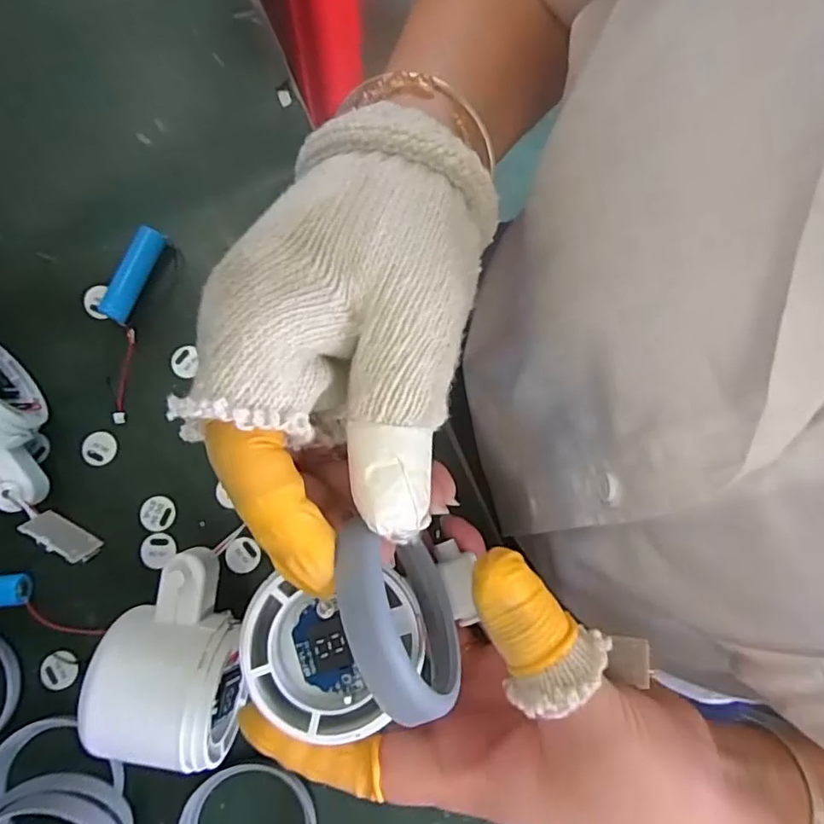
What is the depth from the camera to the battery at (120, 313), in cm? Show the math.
Edges: (161, 232), (115, 423)
Physical size across the line of sight: about 10.0 cm
Size in pixels = sqrt((161 - 115)^2 + (423 - 232)^2) = 196 px
Focal length: about 600 px
Distance = focal length * physical size / size in pixels = 600 * 10.0 / 196 = 30.6 cm
